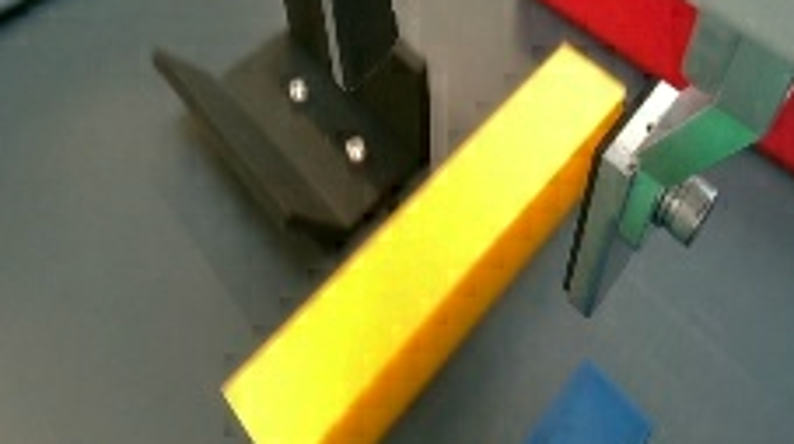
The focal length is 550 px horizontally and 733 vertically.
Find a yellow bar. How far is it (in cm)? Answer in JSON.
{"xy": [316, 400], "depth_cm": 19.2}
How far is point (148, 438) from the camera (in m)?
0.23
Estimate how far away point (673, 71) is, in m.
0.30
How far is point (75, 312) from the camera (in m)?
0.26
